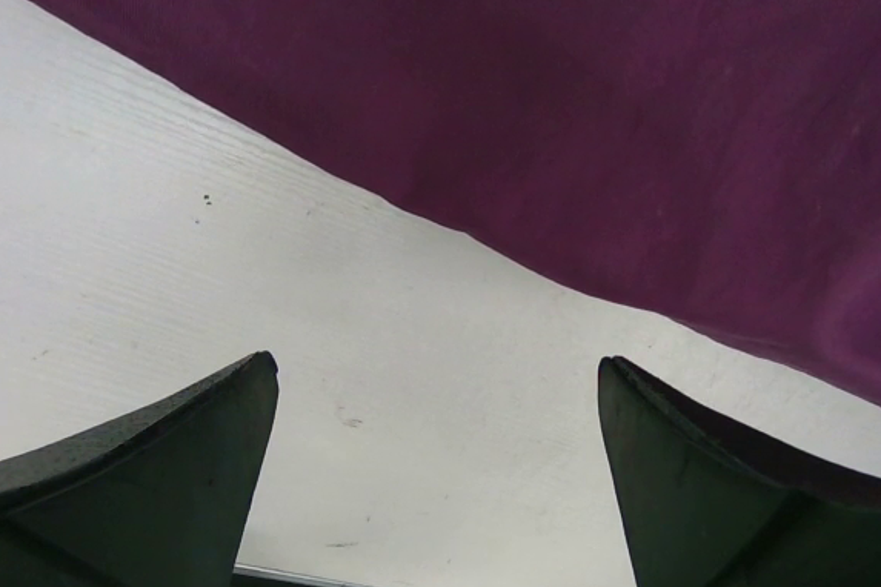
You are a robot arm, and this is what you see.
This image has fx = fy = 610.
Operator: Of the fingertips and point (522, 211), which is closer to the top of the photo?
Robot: point (522, 211)
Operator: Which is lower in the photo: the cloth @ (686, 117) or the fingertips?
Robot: the fingertips
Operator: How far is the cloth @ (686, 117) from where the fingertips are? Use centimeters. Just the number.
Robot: 13.3
